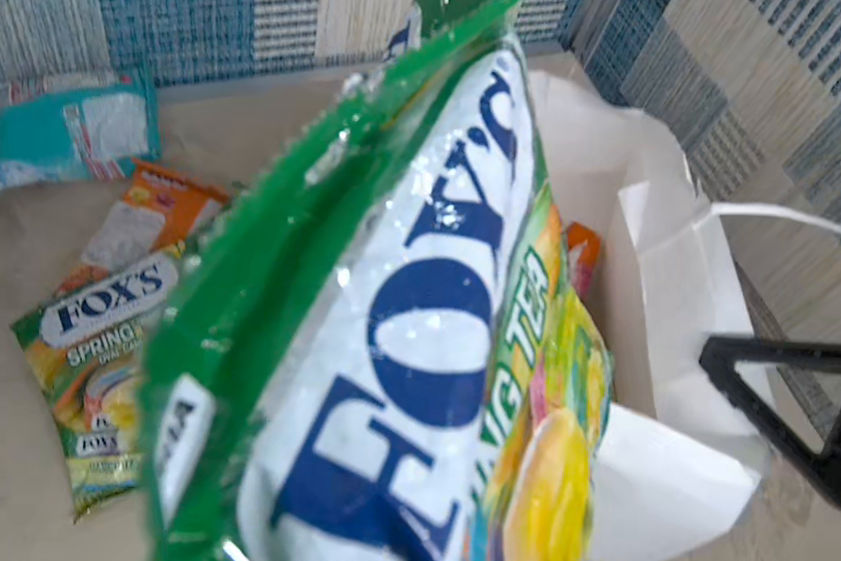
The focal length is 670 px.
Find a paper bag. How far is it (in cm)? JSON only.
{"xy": [679, 460], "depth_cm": 28.6}
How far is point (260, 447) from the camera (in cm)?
8.4
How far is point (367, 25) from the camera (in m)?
0.754
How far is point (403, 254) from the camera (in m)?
0.097
